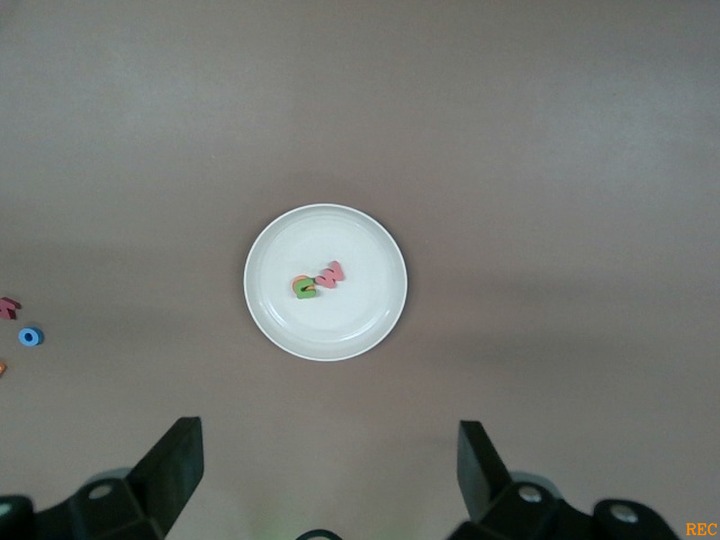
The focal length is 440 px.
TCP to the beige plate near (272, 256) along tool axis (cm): 38.0
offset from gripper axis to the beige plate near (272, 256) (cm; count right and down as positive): [-9.6, -3.4]
